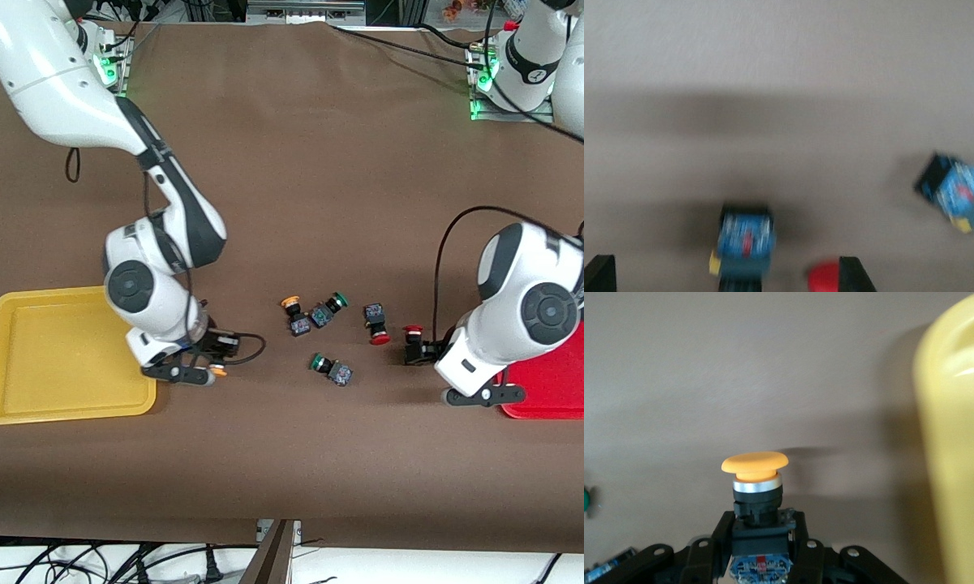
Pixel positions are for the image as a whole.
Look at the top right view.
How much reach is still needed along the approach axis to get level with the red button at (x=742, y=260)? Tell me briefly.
About 7.3 cm, forward only.

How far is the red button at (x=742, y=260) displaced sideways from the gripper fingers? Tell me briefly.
0.4 cm to the right, approximately.

